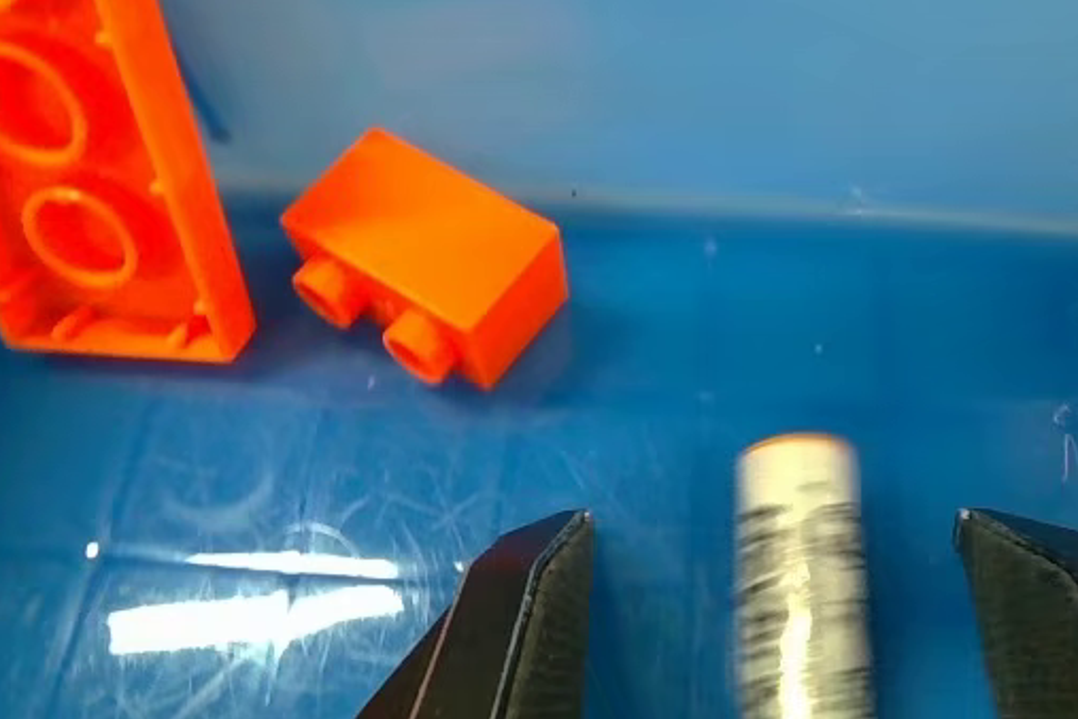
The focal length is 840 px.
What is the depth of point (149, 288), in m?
0.113
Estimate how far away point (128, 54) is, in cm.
8.7
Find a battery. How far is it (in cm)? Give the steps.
Pixel: (806, 666)
Edges: (739, 662), (870, 655)
Size in the image = sqrt((870 - 739)**2 + (662 - 655)**2) = 131 px
Physical size ~ 1.5 cm
Distance from the camera = focal length * physical size / size in the image = 840 * 1.5 / 131 = 9.6 cm
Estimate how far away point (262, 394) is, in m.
0.118
